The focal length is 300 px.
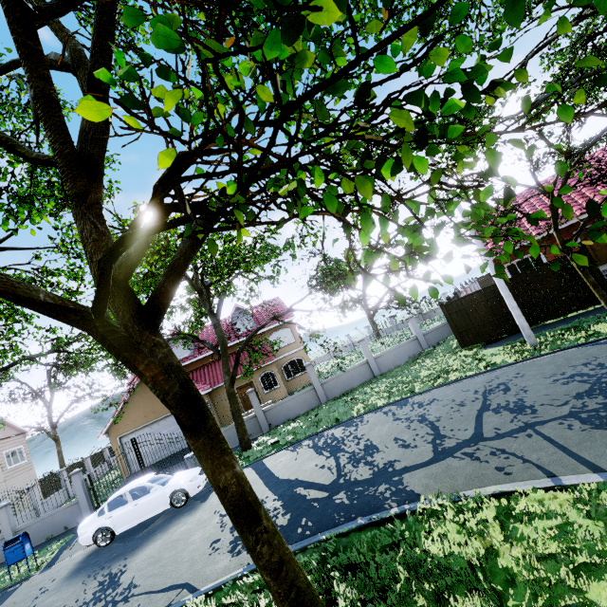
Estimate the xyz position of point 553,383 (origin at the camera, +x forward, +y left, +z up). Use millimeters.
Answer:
(8055, -6633, -2127)

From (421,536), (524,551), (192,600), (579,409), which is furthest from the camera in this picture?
(579,409)

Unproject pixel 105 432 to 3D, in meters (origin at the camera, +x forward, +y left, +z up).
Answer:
(19.84, 12.93, -8.40)

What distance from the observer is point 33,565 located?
11.9 meters

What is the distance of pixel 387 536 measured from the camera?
17.2ft

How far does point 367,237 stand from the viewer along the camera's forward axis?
238cm

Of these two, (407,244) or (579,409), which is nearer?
(407,244)

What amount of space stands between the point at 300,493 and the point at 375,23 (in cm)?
946

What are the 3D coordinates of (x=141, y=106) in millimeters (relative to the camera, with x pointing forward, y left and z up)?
(1475, 786, 956)

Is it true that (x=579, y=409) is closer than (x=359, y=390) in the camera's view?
Yes

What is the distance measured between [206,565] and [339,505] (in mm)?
3298

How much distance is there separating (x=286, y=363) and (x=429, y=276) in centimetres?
2641

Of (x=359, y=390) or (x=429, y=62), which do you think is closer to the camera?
(x=429, y=62)

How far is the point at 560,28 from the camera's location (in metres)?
1.91

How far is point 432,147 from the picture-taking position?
187 centimetres

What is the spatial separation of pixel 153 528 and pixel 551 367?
14031 millimetres

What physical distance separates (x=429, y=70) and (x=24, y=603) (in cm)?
1569

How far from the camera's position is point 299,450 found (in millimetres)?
11883

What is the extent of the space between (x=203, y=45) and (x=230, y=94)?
0.38 meters

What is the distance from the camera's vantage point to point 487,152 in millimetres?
1615

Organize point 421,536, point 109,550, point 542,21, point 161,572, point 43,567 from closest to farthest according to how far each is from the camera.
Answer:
point 542,21
point 421,536
point 161,572
point 109,550
point 43,567

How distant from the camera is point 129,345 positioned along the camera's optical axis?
137 inches

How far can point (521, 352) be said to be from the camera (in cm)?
1112
